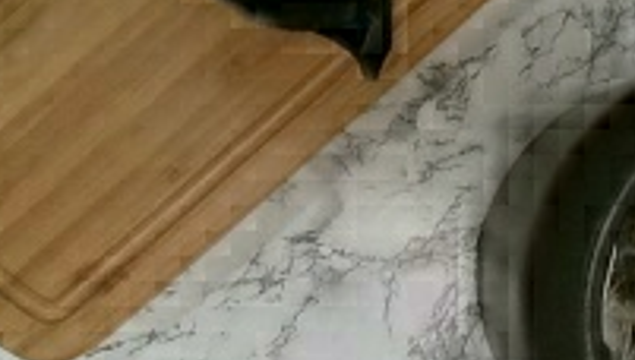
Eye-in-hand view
Say the depth of the surface at (45, 118). Use centimeters. Just the number. 39.0
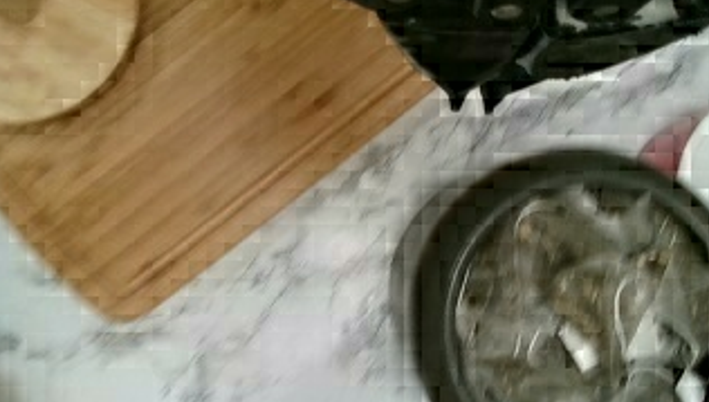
Say the depth of the surface at (122, 313). Use centimeters. Just the number. 42.9
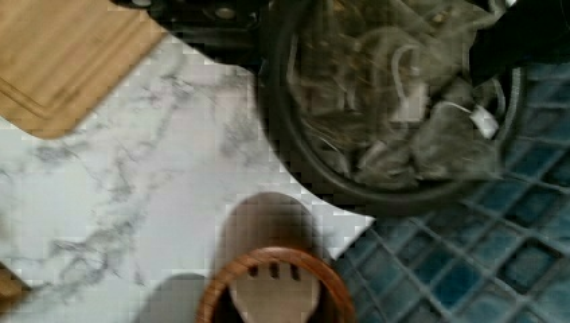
Say the depth of the surface at (235, 308). Use centimeters. Just the number. 27.3
